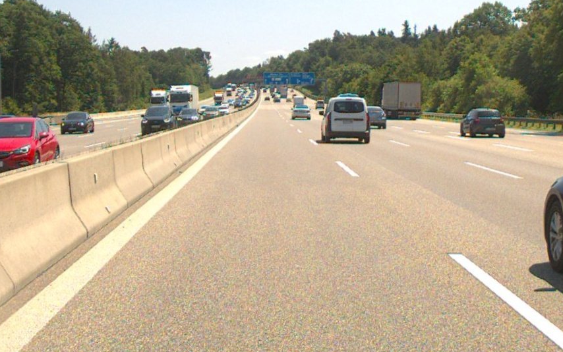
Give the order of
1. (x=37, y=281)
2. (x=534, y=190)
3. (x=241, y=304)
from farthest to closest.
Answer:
(x=534, y=190) → (x=37, y=281) → (x=241, y=304)

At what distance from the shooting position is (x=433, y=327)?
7.40 metres

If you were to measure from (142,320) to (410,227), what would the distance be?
20.3ft

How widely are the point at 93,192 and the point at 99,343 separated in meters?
6.60

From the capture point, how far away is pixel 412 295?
8.60 m

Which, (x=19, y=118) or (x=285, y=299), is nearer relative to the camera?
(x=285, y=299)

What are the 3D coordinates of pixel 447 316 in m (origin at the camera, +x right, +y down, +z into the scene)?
(1.22, 0.98, 7.85)

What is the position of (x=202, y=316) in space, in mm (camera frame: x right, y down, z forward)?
(-567, 948, 7687)

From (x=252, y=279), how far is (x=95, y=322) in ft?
6.96

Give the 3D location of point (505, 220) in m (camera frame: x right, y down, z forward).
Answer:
(2.99, 0.56, 14.27)

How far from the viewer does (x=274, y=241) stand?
38.8 feet

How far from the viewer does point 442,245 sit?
1166 cm

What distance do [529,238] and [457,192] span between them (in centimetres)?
636

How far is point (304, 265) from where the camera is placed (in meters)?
10.1

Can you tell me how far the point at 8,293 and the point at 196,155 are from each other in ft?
71.1

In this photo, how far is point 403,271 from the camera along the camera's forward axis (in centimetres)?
971

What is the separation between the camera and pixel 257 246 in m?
11.3

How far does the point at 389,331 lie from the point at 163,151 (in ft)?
51.5

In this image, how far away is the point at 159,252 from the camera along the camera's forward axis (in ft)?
35.4

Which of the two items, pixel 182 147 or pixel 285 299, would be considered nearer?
pixel 285 299

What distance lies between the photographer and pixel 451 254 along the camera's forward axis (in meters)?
11.0

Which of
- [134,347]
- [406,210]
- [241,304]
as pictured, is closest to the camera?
[134,347]
